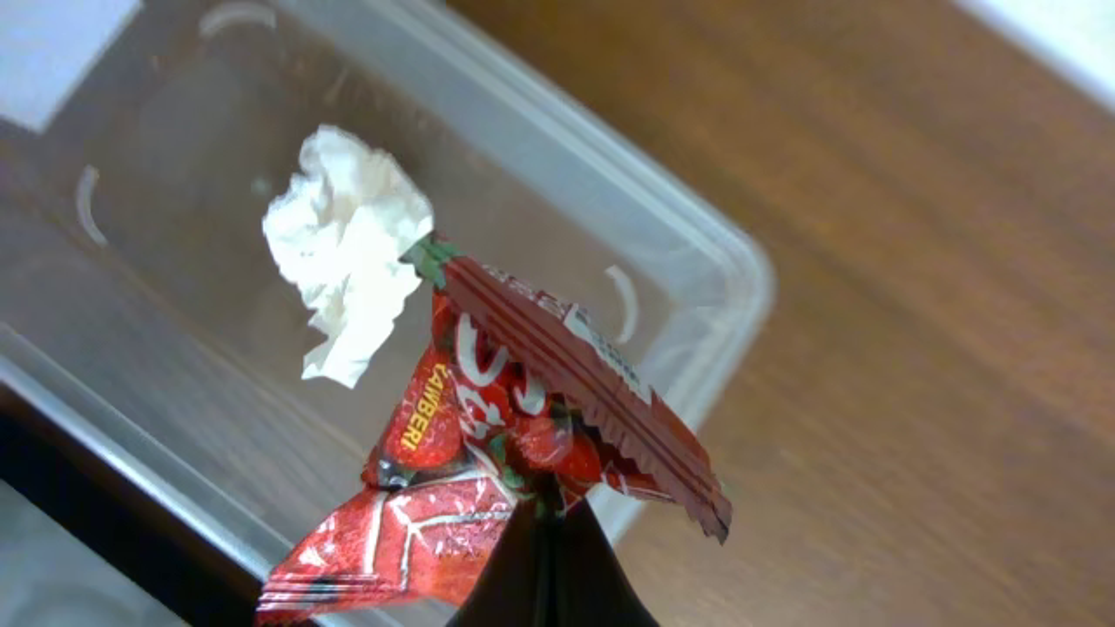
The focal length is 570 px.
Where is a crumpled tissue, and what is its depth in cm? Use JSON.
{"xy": [351, 246], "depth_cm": 25.5}
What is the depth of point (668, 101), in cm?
29.5
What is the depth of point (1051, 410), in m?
0.29
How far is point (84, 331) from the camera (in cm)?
28.8
